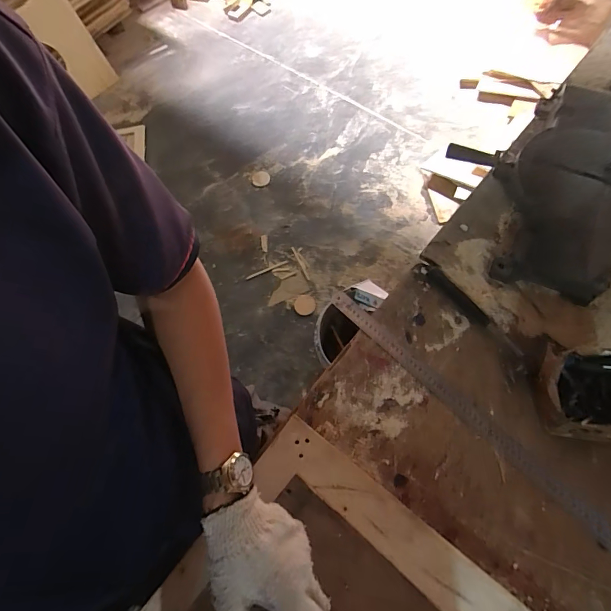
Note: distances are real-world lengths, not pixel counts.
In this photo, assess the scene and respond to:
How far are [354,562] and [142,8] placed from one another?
9.397ft

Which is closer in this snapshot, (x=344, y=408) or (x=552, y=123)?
(x=344, y=408)

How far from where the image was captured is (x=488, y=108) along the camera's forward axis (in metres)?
1.662

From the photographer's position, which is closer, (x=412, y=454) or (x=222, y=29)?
(x=412, y=454)

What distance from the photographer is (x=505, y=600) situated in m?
0.486

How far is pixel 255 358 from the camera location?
4.708 ft

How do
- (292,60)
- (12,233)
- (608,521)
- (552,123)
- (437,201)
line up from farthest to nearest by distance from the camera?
(292,60), (437,201), (552,123), (608,521), (12,233)

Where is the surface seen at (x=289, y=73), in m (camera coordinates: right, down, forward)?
(-0.080, -1.150, 1.891)

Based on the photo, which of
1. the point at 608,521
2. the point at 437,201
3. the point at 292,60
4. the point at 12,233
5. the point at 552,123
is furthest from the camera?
the point at 292,60

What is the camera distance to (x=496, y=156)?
0.732 m

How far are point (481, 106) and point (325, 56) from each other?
2.599ft

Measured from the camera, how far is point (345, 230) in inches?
63.37

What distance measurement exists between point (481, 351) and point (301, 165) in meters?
1.326

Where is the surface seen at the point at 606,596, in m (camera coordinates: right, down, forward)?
(0.397, 0.383, 0.502)

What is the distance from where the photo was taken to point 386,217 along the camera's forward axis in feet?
5.244

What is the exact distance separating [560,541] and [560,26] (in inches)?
83.55

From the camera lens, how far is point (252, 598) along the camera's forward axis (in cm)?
34.3

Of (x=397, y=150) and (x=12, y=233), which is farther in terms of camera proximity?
(x=397, y=150)

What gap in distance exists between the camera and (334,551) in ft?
1.649

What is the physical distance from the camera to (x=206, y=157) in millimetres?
1742

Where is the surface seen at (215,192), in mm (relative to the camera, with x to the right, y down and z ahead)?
(-406, -510, 1720)

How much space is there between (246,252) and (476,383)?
3.812 ft

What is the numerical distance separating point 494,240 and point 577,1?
1.871 m
